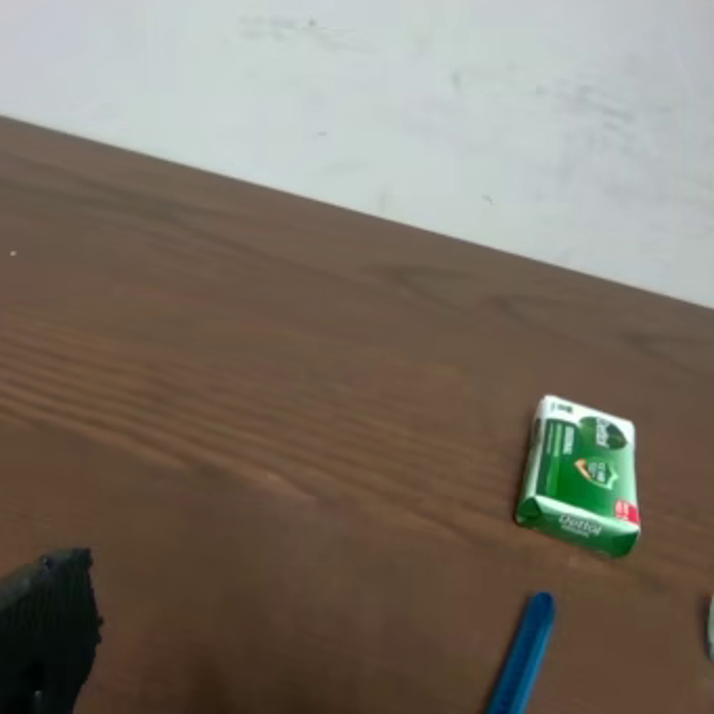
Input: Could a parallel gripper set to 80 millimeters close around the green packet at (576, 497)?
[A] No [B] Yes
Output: [B] Yes
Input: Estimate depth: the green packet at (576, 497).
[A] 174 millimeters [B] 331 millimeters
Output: [B] 331 millimeters
